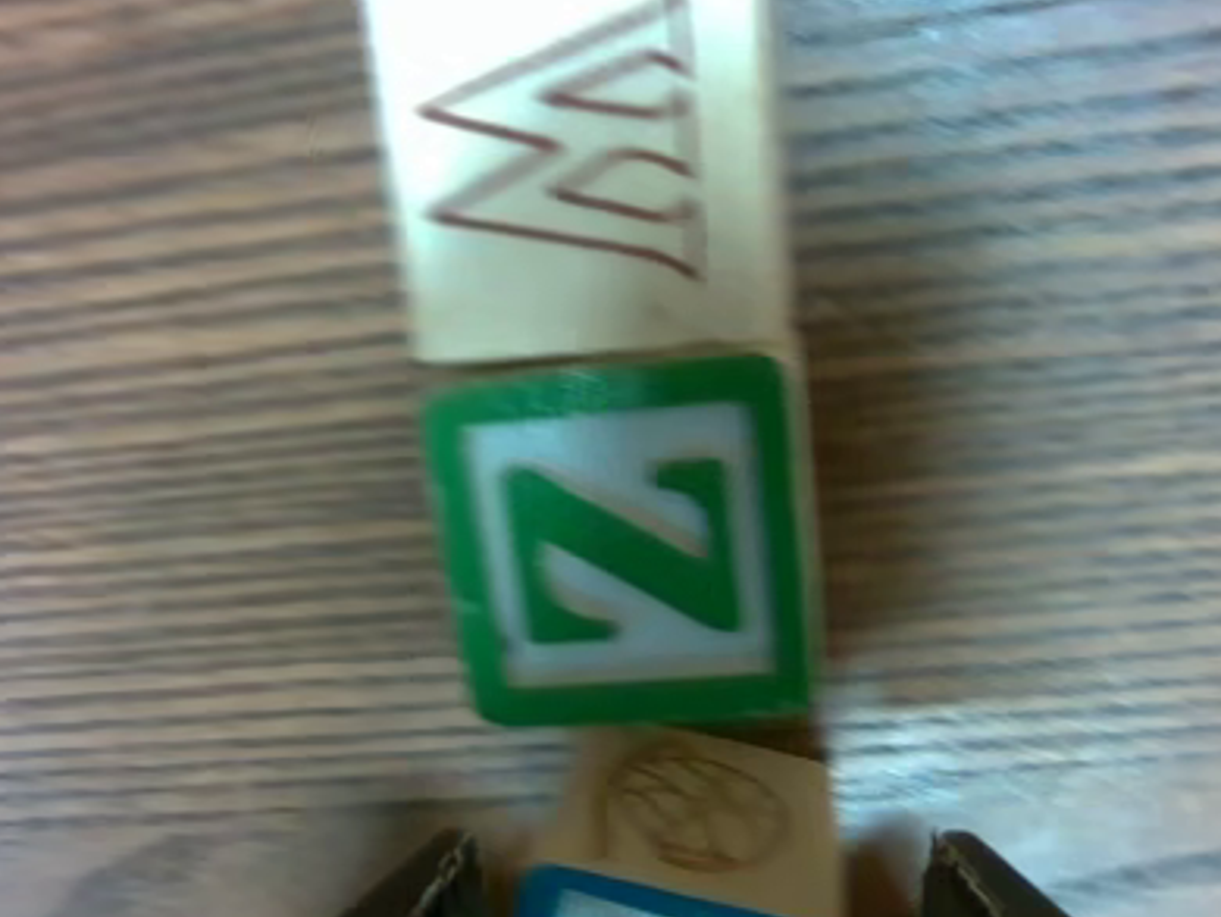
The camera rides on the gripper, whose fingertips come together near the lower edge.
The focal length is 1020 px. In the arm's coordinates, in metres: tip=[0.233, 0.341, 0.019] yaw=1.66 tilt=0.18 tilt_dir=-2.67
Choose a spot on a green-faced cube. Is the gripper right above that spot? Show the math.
Green-faced cube: pixel (615, 471)
Going straight down, the gripper lands at: (696, 887)
Offset right in the picture ≈ -0.006 m
Offset up in the picture ≈ 0.041 m
Picture right, in the arm's axes = (cos(yaw), sin(yaw)) = (cos(1.66), sin(1.66)) = (-0.089, 0.996)
Picture up, in the arm's axes = (-sin(yaw), cos(yaw)) = (-0.996, -0.089)
Move = offset right * picture right + offset up * picture up = -0.006 * (-0.089, 0.996) + 0.041 * (-0.996, -0.089) = (-0.040, -0.010) m
Goal = tip + move = (0.233, 0.341) + (-0.040, -0.010) = (0.193, 0.331) m
Length of the move = sqrt((-0.040)^2 + (-0.010)^2) = 0.041 m
Lined up (within 0.02 m)? 0.041 >= 0.02, so no
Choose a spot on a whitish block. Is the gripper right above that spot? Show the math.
Whitish block: pixel (571, 67)
Going straight down, the gripper lands at: (696, 887)
Offset right in the picture ≈ -0.009 m
Offset up in the picture ≈ 0.070 m
Picture right, in the arm's axes = (cos(yaw), sin(yaw)) = (cos(1.66), sin(1.66)) = (-0.089, 0.996)
Picture up, in the arm's axes = (-sin(yaw), cos(yaw)) = (-0.996, -0.089)
Move = offset right * picture right + offset up * picture up = -0.009 * (-0.089, 0.996) + 0.070 * (-0.996, -0.089) = (-0.069, -0.015) m
Goal = tip + move = (0.233, 0.341) + (-0.069, -0.015) = (0.164, 0.326) m
Length of the move = sqrt((-0.069)^2 + (-0.015)^2) = 0.071 m
Lined up (within 0.02 m)? 0.071 >= 0.02, so no
